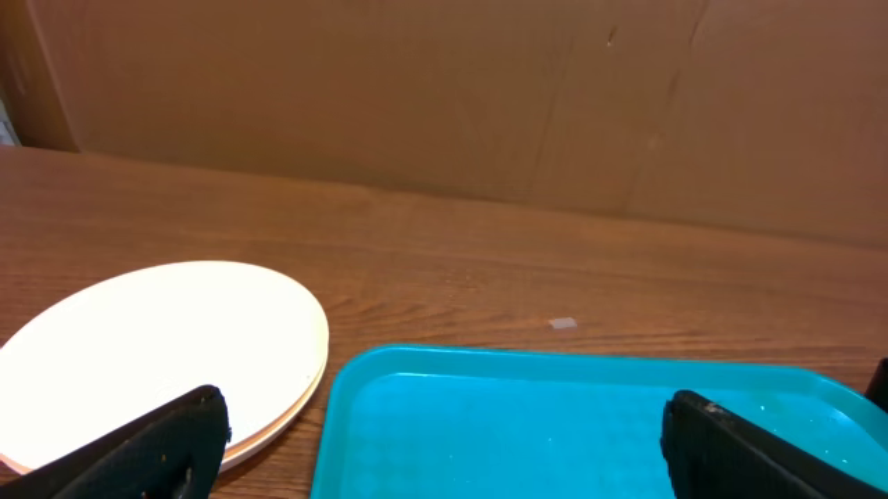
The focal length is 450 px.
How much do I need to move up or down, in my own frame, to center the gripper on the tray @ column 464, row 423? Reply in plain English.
It's 0.159 metres down.
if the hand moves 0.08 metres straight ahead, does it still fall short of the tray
yes
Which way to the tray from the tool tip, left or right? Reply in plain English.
From what I can see, right.
